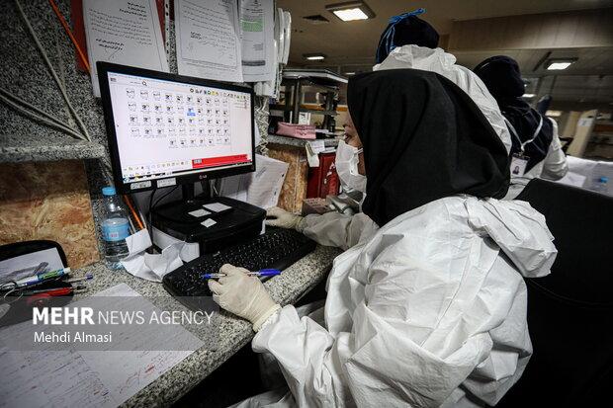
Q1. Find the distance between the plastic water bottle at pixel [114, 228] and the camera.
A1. 26.7 inches

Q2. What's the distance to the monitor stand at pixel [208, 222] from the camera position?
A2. 29.6 inches

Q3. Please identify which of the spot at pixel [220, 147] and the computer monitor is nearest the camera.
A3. The computer monitor

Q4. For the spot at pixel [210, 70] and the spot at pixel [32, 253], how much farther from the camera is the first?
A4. 9.7 inches

